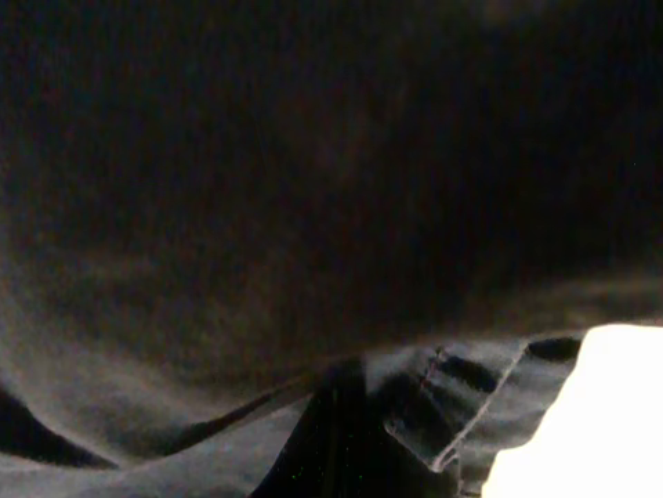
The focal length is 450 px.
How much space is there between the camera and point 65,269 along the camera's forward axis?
84mm

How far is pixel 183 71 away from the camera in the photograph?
64 millimetres

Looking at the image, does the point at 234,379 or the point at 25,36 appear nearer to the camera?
the point at 25,36

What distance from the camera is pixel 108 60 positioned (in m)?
0.064

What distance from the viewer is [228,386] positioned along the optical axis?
0.311 feet

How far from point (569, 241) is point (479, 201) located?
0.018 meters

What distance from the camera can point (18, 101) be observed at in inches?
2.70

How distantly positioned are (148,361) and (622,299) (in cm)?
9.2

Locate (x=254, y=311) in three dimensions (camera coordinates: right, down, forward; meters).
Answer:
(-0.014, 0.012, 0.085)

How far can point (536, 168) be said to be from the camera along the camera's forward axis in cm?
6.9

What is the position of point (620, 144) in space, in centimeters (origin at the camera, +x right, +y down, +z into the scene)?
(4.3, -1.6, 6.6)

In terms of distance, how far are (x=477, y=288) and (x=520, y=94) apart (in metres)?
0.034

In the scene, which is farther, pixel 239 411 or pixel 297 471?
pixel 239 411

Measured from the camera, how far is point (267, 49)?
0.200ft

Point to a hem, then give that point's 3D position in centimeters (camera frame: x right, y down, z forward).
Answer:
[474, 401], at (2.8, 3.0, 8.9)

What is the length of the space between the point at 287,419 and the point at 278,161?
0.064 meters

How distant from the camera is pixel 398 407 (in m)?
0.095

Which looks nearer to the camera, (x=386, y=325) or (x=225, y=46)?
(x=225, y=46)
